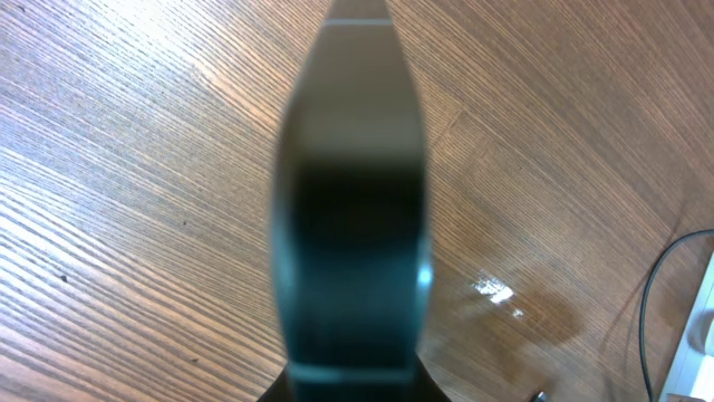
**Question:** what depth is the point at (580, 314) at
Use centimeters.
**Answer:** 34.8cm

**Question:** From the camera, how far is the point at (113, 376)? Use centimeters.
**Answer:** 25.5cm

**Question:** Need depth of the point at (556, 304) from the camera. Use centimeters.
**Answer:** 33.8cm

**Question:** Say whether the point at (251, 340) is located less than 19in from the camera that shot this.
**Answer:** yes

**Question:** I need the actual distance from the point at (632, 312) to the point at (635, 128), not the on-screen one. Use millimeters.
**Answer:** 185mm

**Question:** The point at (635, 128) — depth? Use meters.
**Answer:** 0.319m

